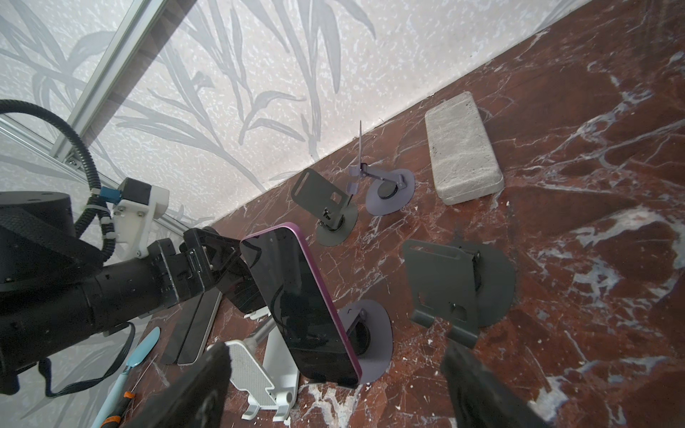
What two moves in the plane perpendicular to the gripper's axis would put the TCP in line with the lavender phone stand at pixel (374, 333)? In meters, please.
0.043 m right / 0.139 m down
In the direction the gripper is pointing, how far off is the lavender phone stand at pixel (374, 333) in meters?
About 0.122 m
